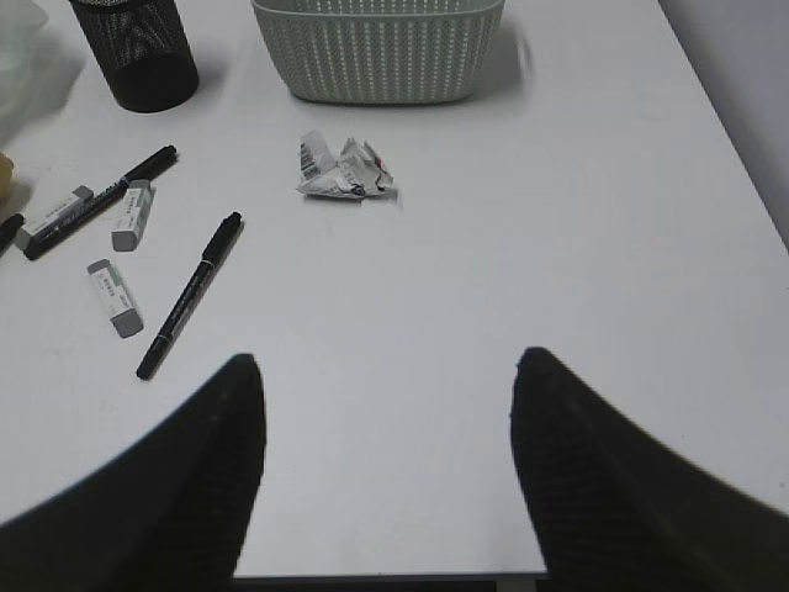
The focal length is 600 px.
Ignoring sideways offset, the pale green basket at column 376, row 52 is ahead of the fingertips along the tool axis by 392 mm.
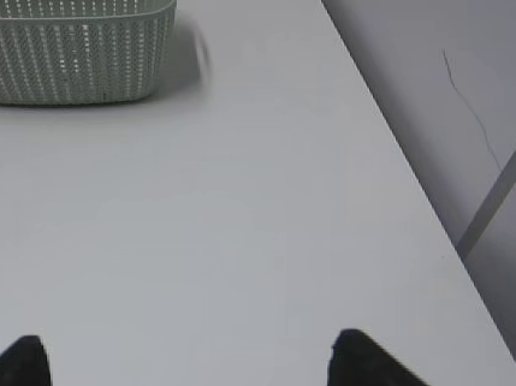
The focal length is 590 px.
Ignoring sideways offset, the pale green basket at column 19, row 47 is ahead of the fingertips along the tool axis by 382 mm.
